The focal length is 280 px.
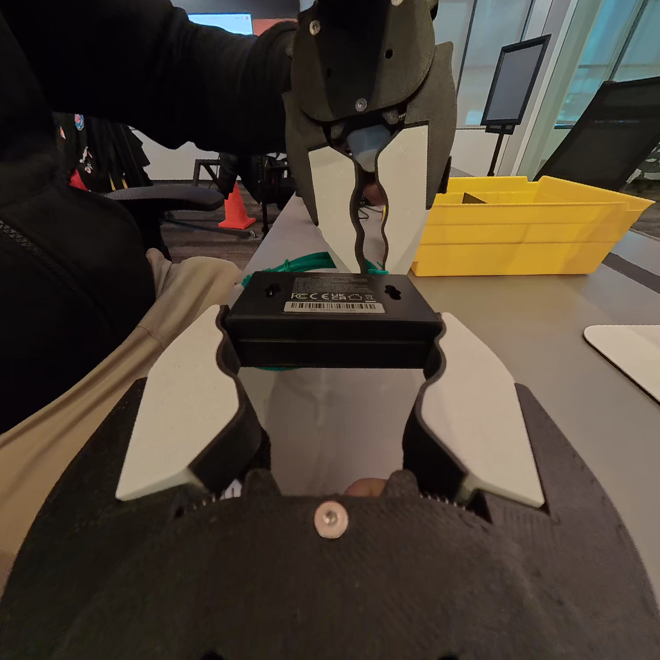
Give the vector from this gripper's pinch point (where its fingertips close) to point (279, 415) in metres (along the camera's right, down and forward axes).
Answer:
(-0.040, 0.077, 0.074)

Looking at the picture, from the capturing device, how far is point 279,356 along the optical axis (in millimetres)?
114

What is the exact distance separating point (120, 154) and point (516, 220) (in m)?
1.873

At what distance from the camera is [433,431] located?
69mm

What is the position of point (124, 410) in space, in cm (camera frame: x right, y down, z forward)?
(-5.4, 2.1, 7.3)

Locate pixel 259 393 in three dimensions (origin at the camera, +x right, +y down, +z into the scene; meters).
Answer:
(-0.060, 0.054, 0.235)

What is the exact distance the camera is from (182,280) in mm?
379

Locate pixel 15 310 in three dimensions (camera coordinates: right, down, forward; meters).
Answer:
(-0.220, -0.014, 0.194)

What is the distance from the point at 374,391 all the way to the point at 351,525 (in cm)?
19.1

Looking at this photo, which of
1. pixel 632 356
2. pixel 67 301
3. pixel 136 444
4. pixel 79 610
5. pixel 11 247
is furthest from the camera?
pixel 632 356

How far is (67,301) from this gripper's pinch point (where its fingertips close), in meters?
0.228

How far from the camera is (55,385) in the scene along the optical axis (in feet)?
0.746

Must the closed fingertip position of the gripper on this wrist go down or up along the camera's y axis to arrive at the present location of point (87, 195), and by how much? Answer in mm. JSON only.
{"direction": "up", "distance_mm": 121}

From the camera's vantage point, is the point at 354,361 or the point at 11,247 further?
the point at 11,247

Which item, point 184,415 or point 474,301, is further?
point 474,301

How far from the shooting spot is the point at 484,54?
3728 millimetres

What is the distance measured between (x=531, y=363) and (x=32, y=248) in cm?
42.0

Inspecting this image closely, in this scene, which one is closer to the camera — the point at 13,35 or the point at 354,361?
the point at 354,361

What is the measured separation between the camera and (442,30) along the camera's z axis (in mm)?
3606

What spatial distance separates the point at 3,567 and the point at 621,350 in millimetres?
522

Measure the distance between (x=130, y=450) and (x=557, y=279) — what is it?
51.6cm

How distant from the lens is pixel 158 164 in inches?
152.63

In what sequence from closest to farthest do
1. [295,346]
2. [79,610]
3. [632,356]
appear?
[79,610], [295,346], [632,356]

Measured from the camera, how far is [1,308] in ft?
0.614

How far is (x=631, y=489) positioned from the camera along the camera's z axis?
0.173 m

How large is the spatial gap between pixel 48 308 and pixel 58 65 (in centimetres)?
21.8

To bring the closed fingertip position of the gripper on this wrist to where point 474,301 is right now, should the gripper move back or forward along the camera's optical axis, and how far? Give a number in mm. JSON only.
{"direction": "forward", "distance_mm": 212}
